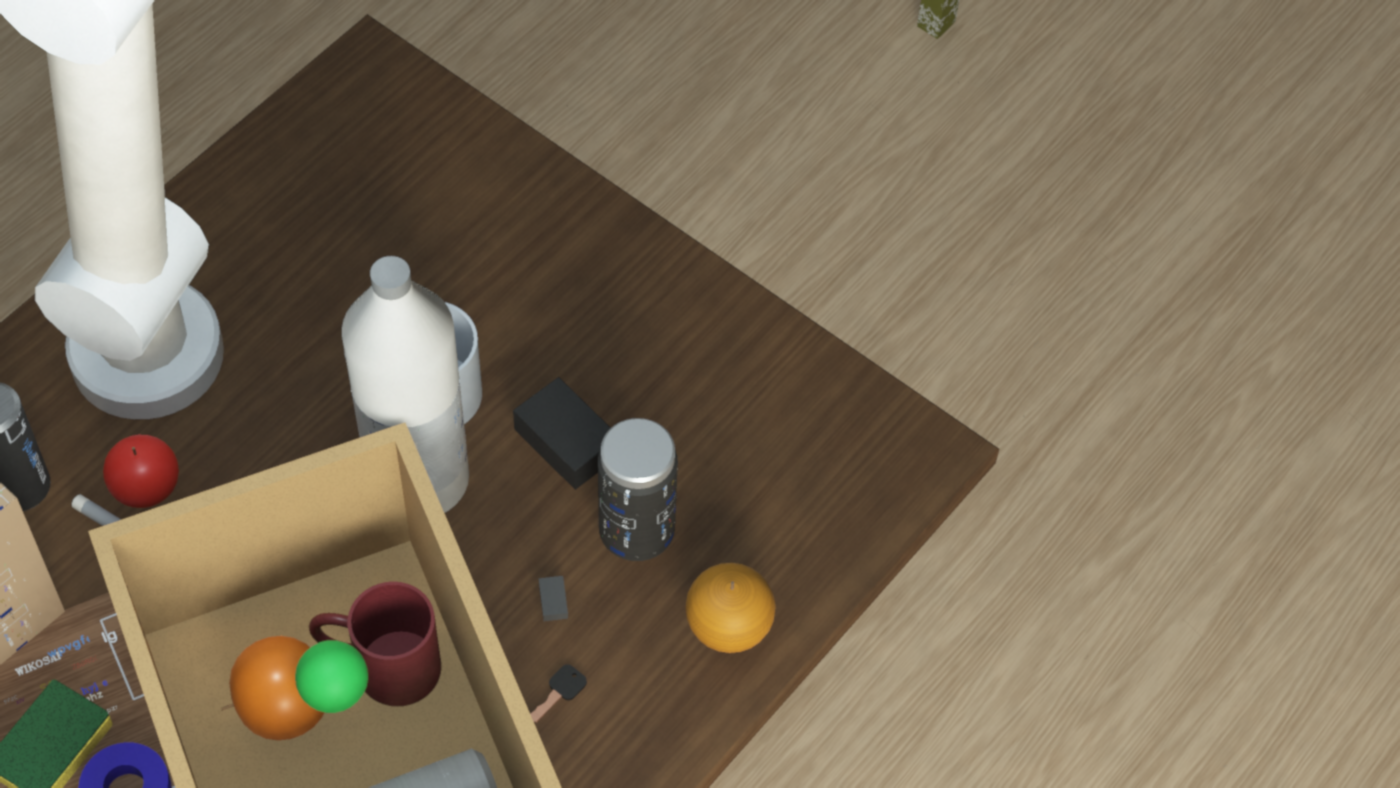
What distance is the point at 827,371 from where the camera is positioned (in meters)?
2.20

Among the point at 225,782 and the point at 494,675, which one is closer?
the point at 494,675

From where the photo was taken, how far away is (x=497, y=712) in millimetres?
1904

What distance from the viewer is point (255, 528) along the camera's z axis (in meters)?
1.97

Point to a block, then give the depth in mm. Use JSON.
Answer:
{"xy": [553, 598], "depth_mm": 2059}

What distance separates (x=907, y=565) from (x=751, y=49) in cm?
81.2

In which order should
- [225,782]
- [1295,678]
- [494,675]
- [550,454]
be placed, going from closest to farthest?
[494,675], [225,782], [550,454], [1295,678]

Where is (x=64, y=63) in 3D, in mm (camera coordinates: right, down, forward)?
(-456, -237, 1758)

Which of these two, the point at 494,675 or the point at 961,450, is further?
the point at 961,450

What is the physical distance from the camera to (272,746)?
198.9 centimetres

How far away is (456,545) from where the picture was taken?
1902 millimetres

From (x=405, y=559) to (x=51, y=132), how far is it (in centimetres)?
139.2

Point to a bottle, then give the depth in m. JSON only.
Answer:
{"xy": [408, 372], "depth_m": 1.908}

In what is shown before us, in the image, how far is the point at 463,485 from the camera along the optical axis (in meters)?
2.11

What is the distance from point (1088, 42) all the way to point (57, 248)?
4.624ft

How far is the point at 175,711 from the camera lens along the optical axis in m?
2.00

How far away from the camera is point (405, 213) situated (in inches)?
89.65

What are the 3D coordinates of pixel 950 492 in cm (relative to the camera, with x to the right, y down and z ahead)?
(21.9, 8.6, 213.6)

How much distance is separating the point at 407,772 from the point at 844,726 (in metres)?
0.93
